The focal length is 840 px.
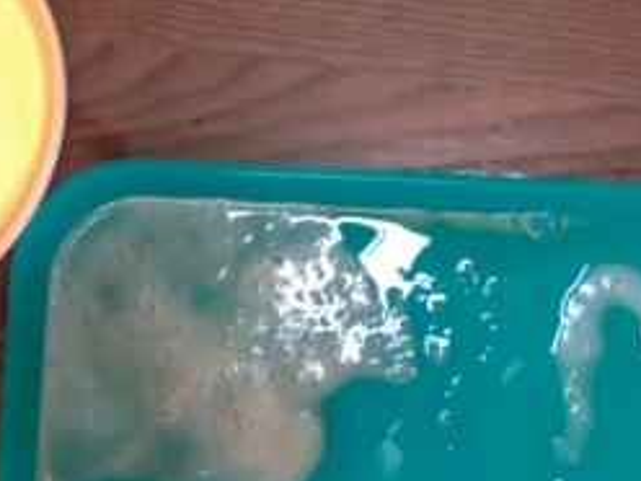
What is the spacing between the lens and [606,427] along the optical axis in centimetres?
35.9

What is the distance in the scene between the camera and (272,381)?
1.128 feet

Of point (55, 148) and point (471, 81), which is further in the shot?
point (471, 81)

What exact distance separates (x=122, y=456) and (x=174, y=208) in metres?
0.10

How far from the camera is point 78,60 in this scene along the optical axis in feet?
1.15

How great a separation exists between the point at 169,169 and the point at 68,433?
11.1cm

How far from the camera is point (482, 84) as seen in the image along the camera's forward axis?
0.37m

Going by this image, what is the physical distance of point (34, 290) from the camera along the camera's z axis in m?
0.33

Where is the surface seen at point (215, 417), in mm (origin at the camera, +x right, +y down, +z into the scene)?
(-42, 71, 340)

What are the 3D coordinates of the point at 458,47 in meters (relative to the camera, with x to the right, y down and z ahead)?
(0.061, -0.085, 0.367)

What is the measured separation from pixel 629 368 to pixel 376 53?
174 mm

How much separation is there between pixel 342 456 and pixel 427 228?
100 millimetres

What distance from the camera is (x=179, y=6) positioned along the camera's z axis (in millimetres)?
356

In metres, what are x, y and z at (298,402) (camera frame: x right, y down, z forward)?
(-0.009, 0.066, 0.345)

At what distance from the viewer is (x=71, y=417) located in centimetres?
33.4

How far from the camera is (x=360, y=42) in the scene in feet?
1.19

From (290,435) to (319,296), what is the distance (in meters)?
0.06

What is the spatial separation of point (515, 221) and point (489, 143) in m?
0.04

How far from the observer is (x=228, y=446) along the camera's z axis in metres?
0.34
